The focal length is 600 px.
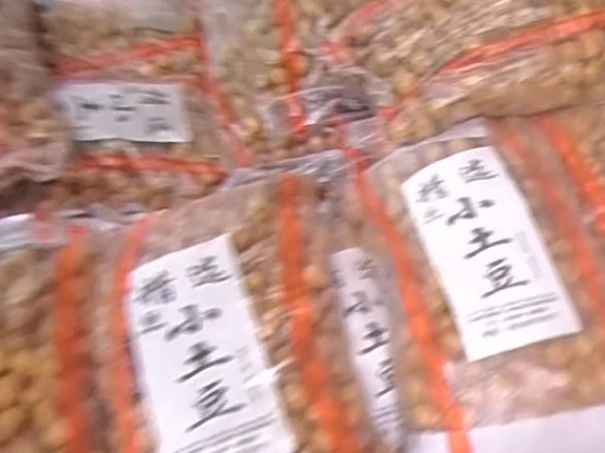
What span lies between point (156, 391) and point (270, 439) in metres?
0.142

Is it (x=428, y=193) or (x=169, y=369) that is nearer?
(x=169, y=369)

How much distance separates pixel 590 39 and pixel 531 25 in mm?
88

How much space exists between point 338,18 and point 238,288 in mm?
549

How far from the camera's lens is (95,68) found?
1.201 metres

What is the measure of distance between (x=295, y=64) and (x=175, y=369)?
1.857ft

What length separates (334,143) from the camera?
3.611 ft

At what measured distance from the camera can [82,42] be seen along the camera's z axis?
1.182 metres

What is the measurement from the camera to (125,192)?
1034mm

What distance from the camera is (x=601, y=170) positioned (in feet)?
2.588

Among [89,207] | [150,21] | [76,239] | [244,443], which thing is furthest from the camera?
[150,21]

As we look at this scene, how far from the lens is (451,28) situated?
35.95 inches

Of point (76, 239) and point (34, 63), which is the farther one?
point (34, 63)

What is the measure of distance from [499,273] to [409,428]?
0.211 m

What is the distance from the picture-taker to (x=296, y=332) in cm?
67.2

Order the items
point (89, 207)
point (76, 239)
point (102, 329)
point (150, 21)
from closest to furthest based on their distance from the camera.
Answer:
point (102, 329), point (76, 239), point (89, 207), point (150, 21)

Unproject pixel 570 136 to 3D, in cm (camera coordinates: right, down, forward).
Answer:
(39.1, -13.2, 84.6)

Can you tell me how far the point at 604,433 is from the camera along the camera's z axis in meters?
0.616

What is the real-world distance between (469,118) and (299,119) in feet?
0.981

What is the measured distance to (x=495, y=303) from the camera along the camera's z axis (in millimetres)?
668

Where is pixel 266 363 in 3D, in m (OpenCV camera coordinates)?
(-0.038, 0.150, 0.652)

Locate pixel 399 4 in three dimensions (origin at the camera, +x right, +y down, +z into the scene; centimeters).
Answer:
(15.6, -34.8, 96.7)

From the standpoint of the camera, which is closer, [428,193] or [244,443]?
[244,443]
